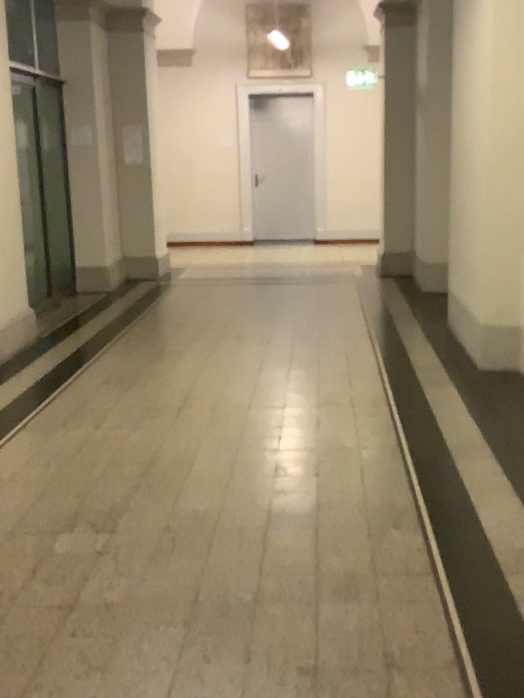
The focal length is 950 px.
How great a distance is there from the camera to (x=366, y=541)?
11.6 ft

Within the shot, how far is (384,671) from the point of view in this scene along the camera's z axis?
8.75 ft

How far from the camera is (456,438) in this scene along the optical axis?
15.6 feet

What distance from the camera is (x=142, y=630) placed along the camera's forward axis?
294 centimetres

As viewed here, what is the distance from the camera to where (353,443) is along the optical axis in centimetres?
472

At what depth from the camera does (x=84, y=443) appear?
4840mm

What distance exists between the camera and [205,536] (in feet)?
11.9

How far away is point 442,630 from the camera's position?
2.87 metres
